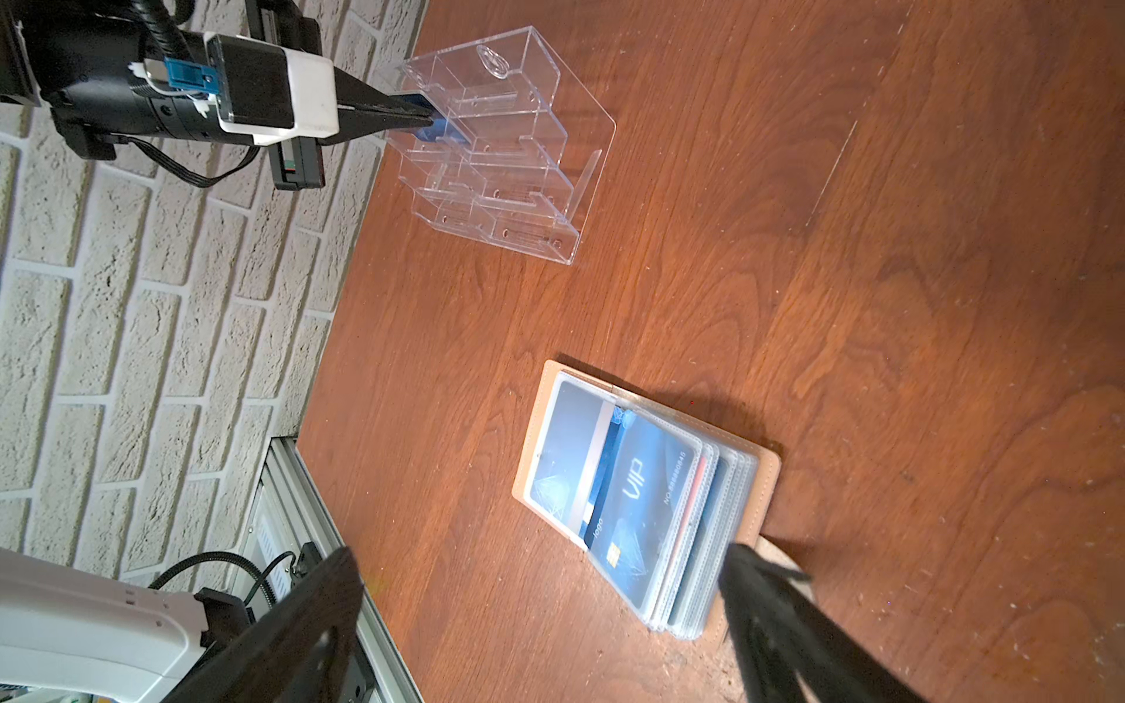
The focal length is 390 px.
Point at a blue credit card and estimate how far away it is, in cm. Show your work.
Location: (654, 460)
Endpoints: (615, 584), (664, 430)
Span in the image = √((664 − 615)² + (584 − 430)²) = 162 px
True span ≈ 8.6 cm
Depth = focal length × true span / span in the image = 390 × 8.6 / 162 = 20.7 cm
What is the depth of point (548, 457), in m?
0.284
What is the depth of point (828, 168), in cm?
20.2
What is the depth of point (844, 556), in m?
0.181
